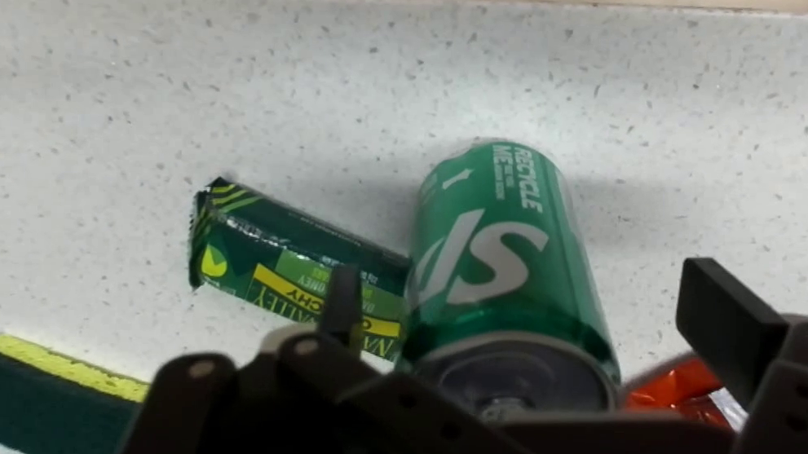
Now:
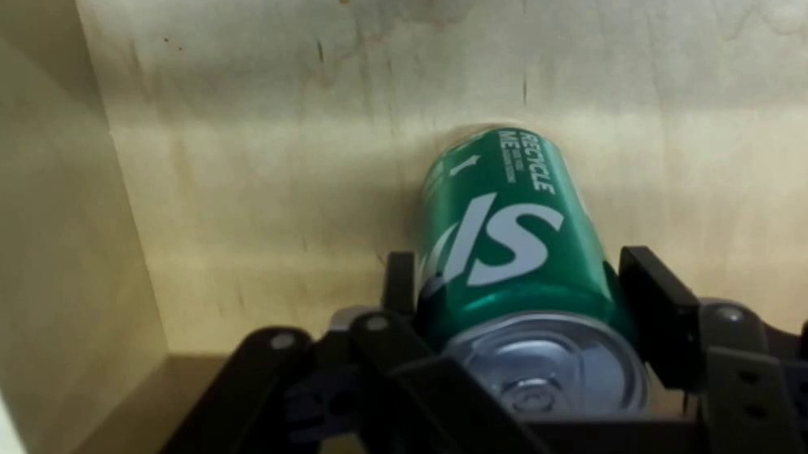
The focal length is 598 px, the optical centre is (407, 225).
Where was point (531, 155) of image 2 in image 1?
moved
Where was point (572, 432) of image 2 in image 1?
on the gripper
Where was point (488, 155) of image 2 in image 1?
moved
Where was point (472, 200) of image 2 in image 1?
moved
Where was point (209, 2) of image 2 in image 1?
out of view
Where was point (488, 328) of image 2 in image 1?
moved
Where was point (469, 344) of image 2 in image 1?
moved
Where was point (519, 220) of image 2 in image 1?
moved
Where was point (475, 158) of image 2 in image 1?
moved
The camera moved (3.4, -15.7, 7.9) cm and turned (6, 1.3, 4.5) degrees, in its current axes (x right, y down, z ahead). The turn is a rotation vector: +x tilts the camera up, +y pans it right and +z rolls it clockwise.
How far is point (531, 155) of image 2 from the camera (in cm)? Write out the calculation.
Same point in image 1: it moved, so can't triangulate
Depth: about 19.0 cm
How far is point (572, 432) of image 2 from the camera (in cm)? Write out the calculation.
Same point in image 1: it moves with the camera, so can't triangulate
Depth: about 9.5 cm
